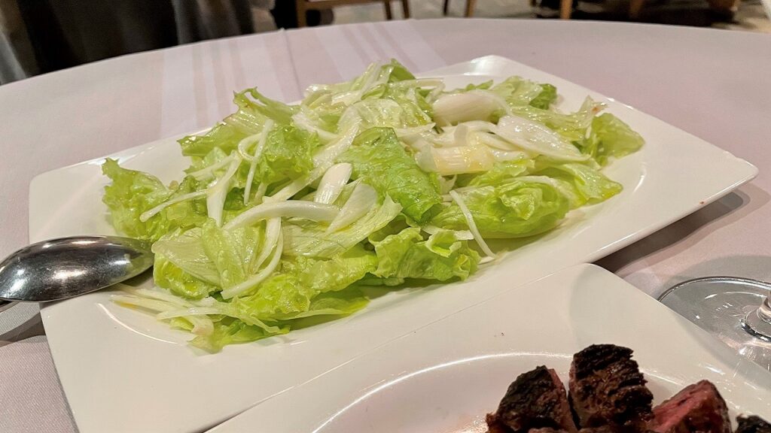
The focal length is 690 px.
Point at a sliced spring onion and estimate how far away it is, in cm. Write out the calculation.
Location: (284, 213)
Opposite edges: (224, 226), (339, 208)
Apparent size = sqrt((339 - 224)^2 + (226 - 208)^2) = 116 px
Actual size ≈ 6.2 cm
Depth = focal length * actual size / apparent size = 690 * 6.2 / 116 = 36.9 cm
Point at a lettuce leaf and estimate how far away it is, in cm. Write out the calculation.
Location: (508, 210)
Opposite edges: (431, 220), (568, 205)
Apparent size = sqrt((568 - 431)^2 + (220 - 205)^2) = 138 px
Actual size ≈ 7.5 cm
Depth = focal length * actual size / apparent size = 690 * 7.5 / 138 = 37.5 cm
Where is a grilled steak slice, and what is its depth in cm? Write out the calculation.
Location: (609, 390)
Opposite edges: (583, 349), (637, 431)
Apparent size = sqrt((637 - 583)^2 + (431 - 349)^2) = 98 px
Actual size ≈ 3.5 cm
Depth = focal length * actual size / apparent size = 690 * 3.5 / 98 = 24.6 cm
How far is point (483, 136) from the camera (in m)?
0.43
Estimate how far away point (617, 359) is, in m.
0.25
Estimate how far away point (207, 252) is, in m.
0.36
